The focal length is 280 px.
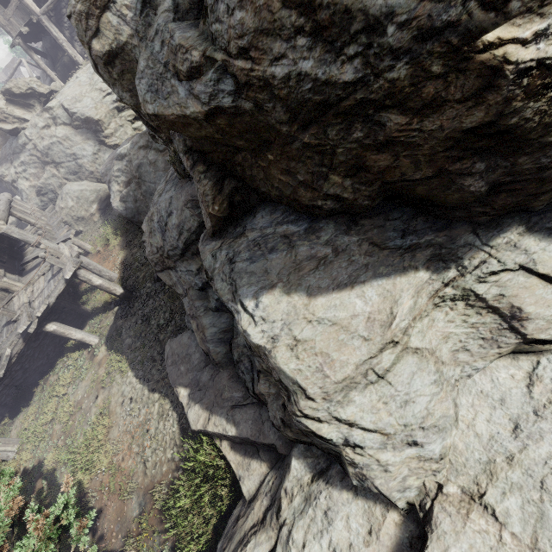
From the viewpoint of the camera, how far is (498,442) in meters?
2.95

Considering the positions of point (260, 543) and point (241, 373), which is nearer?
point (260, 543)

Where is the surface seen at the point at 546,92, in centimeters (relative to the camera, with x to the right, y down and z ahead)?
(172, -116, 175)

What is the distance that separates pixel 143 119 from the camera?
4.49 m

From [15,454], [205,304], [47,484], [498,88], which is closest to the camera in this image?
[498,88]

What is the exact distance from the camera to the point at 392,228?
342 cm

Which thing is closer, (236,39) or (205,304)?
(236,39)

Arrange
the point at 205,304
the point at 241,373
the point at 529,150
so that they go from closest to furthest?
1. the point at 529,150
2. the point at 241,373
3. the point at 205,304

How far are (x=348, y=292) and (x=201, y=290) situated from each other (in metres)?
4.22

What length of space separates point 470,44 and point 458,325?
2.82 m

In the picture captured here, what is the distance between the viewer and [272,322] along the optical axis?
352 centimetres

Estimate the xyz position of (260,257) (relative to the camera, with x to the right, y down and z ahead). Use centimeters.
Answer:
(-21, -26, 384)

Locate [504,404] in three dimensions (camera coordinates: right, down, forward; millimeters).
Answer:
(2522, 1416, 3051)

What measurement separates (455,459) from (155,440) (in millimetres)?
7054

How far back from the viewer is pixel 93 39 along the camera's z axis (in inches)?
130

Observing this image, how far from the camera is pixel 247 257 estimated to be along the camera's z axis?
394cm

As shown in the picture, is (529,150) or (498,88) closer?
(498,88)

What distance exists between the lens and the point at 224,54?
242 centimetres

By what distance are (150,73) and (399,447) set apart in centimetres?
496

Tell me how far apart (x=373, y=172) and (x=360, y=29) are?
118cm

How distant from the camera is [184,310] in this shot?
9.22 m

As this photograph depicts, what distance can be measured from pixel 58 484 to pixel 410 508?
34.0 ft

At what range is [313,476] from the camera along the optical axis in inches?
154
